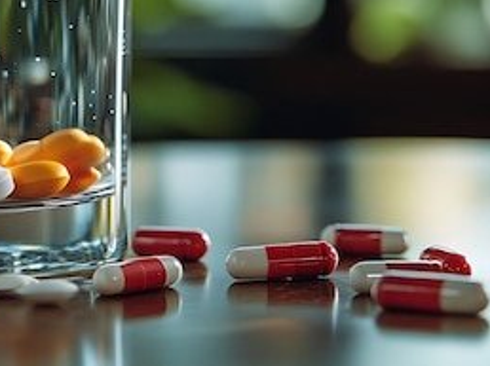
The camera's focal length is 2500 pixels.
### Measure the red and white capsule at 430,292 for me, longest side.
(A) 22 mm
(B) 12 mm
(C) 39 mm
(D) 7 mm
A

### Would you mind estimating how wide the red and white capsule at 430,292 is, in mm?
7 mm

